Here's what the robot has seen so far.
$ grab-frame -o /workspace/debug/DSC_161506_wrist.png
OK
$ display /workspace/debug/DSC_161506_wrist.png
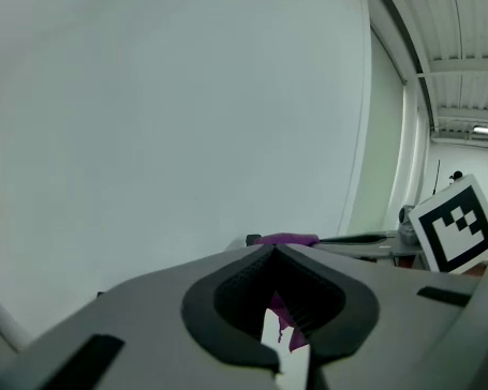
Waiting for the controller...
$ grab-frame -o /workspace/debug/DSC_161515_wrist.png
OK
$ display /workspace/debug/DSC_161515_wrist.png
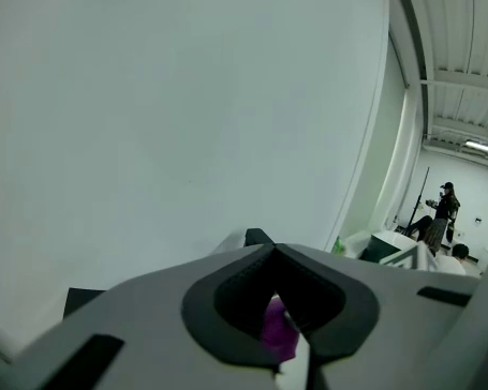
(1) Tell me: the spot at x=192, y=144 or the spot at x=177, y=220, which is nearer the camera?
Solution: The spot at x=192, y=144.
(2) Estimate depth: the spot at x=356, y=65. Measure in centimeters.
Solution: Roughly 38.5 cm.
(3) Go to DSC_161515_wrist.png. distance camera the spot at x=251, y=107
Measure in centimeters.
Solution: Roughly 29.0 cm.
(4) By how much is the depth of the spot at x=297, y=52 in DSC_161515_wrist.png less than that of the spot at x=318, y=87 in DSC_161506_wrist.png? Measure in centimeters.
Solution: 16.5 cm.
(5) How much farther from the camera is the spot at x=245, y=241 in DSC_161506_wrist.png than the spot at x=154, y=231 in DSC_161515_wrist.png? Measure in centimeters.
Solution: 18.0 cm.
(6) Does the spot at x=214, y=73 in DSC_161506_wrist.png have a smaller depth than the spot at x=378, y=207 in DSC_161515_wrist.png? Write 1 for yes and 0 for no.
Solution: 1
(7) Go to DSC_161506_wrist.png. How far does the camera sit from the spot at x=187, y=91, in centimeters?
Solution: Roughly 30.1 cm.
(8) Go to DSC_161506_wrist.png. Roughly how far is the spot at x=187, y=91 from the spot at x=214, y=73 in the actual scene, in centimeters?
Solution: Roughly 7.9 cm.
